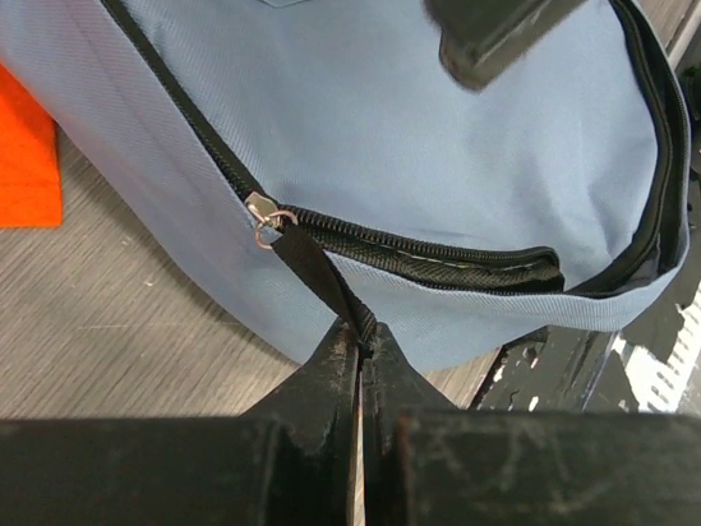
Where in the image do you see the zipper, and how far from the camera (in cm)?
(427, 259), 17.9 cm

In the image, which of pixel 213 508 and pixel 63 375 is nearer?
pixel 213 508

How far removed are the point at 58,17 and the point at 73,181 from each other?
0.299ft

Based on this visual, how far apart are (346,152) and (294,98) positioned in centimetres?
3.1

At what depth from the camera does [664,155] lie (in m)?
0.286

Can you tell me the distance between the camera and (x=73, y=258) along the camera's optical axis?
0.251 metres

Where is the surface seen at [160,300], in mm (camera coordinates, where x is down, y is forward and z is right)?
(18, 260, -89)

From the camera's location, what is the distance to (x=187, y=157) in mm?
174

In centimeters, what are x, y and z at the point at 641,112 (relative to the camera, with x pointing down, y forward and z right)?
(-8.2, 29.6, 16.0)

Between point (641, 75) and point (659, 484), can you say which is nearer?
point (659, 484)

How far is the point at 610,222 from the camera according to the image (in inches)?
10.66

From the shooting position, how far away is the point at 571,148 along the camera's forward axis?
0.912 feet

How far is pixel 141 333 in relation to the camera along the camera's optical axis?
0.836ft

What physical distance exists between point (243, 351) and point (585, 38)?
0.245m

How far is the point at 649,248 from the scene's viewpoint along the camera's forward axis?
0.265m

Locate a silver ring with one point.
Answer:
(270,220)

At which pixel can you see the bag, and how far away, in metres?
(388, 109), 0.252 metres

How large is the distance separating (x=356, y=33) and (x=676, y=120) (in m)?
0.185

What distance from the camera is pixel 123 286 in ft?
0.840

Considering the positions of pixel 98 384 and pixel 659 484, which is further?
pixel 98 384
